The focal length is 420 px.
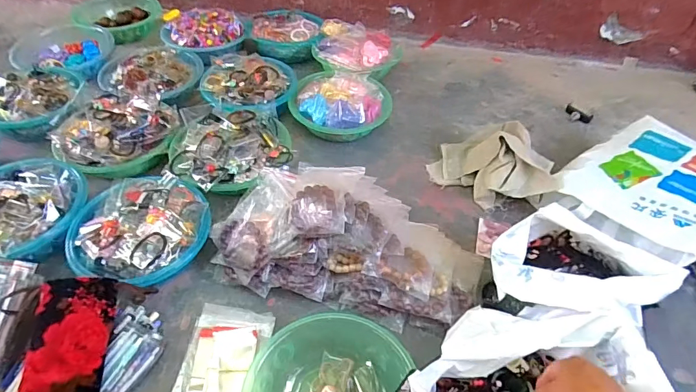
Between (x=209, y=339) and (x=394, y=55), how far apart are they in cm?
82.3

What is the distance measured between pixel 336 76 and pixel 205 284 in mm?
577

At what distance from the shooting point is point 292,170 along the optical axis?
824mm

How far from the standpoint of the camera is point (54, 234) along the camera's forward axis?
27.40 inches

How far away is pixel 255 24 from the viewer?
3.803 ft

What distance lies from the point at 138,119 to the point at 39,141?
0.856 feet

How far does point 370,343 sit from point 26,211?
2.006 feet

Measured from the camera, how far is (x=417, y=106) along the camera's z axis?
111.4 cm

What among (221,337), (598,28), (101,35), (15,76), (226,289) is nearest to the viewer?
(221,337)

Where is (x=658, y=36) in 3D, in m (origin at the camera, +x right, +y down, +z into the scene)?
(0.940, -0.482, 1.262)

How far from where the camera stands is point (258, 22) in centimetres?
115.9

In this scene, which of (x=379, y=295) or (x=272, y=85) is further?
(x=272, y=85)

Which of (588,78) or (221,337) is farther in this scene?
(588,78)

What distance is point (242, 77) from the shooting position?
97.6 centimetres

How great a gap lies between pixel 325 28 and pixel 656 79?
3.411 ft

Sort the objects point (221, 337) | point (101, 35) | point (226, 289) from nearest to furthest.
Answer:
point (221, 337)
point (226, 289)
point (101, 35)

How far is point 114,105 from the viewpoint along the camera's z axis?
0.854 metres

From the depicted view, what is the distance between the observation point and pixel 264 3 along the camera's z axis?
1296 millimetres

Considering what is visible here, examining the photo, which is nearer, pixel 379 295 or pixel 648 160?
pixel 379 295

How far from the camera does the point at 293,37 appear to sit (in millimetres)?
1172

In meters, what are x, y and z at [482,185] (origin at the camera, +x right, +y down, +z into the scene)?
(0.282, -0.021, 0.878)

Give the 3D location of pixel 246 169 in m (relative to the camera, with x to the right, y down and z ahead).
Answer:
(-0.200, -0.051, 0.819)

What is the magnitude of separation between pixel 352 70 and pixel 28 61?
818 millimetres
